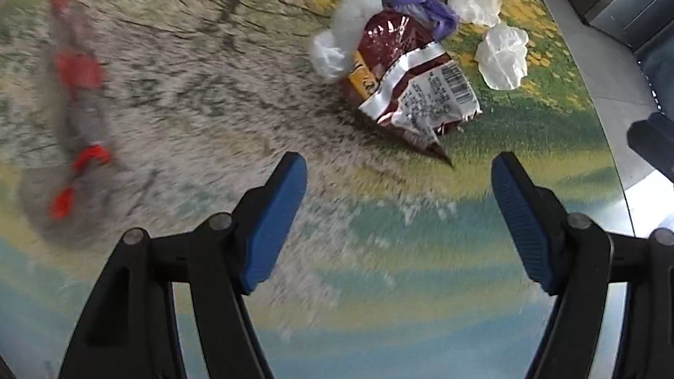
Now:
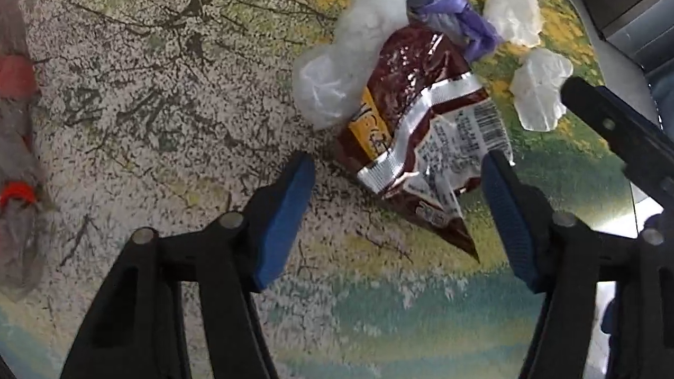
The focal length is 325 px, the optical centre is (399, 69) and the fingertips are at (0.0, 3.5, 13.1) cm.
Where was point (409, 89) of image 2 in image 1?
[389, 55]
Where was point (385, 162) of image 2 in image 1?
[375, 100]
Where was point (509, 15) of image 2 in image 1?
[470, 2]
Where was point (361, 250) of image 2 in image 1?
[367, 177]
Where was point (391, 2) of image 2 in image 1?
out of view
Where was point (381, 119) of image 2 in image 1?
[370, 71]
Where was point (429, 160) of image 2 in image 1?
[410, 108]
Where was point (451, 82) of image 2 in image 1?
[420, 50]
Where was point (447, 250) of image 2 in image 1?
[435, 178]
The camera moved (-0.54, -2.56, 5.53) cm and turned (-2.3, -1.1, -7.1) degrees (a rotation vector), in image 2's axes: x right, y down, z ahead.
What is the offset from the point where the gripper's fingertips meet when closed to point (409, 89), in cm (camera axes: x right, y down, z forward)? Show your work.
Match in image 1: (389, 55)
Lens distortion: small
With the camera's turn undone = (389, 55) rotated by (2.3, 1.1, 7.1) degrees = (398, 41)
Disparity in y = 41 - 89 = -48 px
Pixels from centre = 41 - 69 = -28 px
Depth = (focal length · move down - pixels from centre · move ahead) / disparity = (325 · (-2.56) - (-28) · 5.53) / (-48) = (-832 - (-154.84)) / (-48) = -677.16 / (-48) = 14.1 cm
Right of the camera = (x - centre x) · depth / focal length = (409 - 399) · 14.1 / 325 = 0.4 cm
Down from the camera = (y - centre y) · depth / focal length = (89 - 69) · 14.1 / 325 = 0.9 cm
Offset = (right, down, depth) - fingertips = (0.4, 0.9, 14.1) - (0.0, 3.5, 13.1) = (0.4, -2.6, 1.0) cm
Is that point where the fingertips would close? no
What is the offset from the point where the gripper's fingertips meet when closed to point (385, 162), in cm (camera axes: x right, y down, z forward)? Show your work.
Match in image 1: (375, 100)
Lens distortion: small
With the camera's turn undone = (375, 100) rotated by (2.3, 1.1, 7.1) degrees = (378, 84)
Disparity in y = 84 - 162 = -78 px
Pixels from centre = 84 - 69 = 15 px
Depth = (focal length · move down - pixels from centre · move ahead) / disparity = (325 · (-2.56) - 15 · 5.53) / (-78) = (-832 - 82.95) / (-78) = -914.95 / (-78) = 11.7 cm
Right of the camera = (x - centre x) · depth / focal length = (385 - 399) · 11.7 / 325 = -0.5 cm
Down from the camera = (y - centre y) · depth / focal length = (162 - 69) · 11.7 / 325 = 3.3 cm
Offset = (right, down, depth) - fingertips = (-0.5, 3.3, 11.7) - (0.0, 3.5, 13.1) = (-0.5, -0.2, -1.4) cm
Is that point where the fingertips would close? yes
